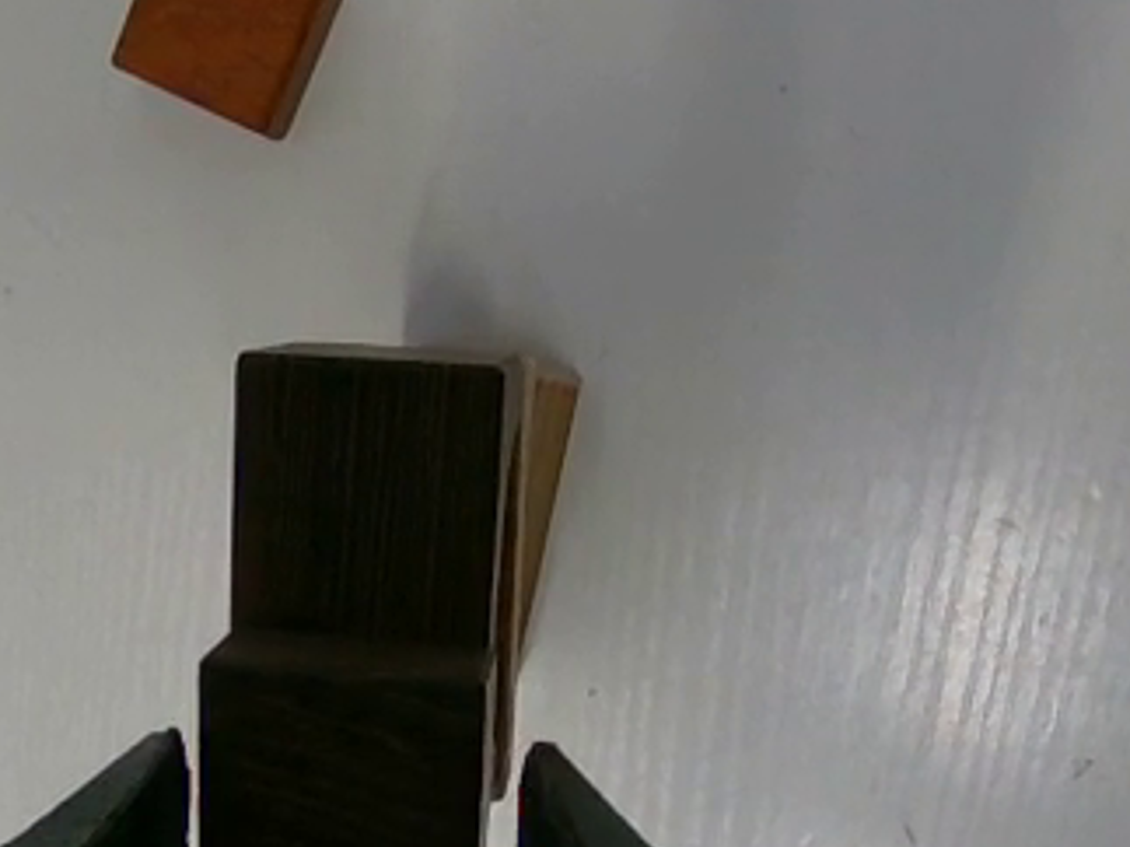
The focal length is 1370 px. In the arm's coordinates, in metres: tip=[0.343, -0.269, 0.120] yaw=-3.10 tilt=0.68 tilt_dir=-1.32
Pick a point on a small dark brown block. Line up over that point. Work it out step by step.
Small dark brown block: pixel (232, 15)
Going straight down, the gripper lands at: (346, 762)
Gap right in the picture ≈ -0.040 m
Gap up in the picture ≈ 0.096 m
Picture right, in the arm's axes = (cos(yaw), sin(yaw)) = (cos(-3.10), sin(-3.10)) = (-0.999, -0.042)
Picture up, in the arm's axes = (-sin(yaw), cos(yaw)) = (0.042, -0.999)
Move = gap right * picture right + gap up * picture up = -0.040 * (-0.999, -0.042) + 0.096 * (0.042, -0.999) = (0.044, -0.094) m
Goal = tip + move = (0.343, -0.269) + (0.044, -0.094) = (0.387, -0.363) m
Distance to move = sqrt(0.044^2 + (-0.094)^2) = 0.104 m
Lined up to begin with (within 0.02 m)? 0.104 >= 0.02, so no
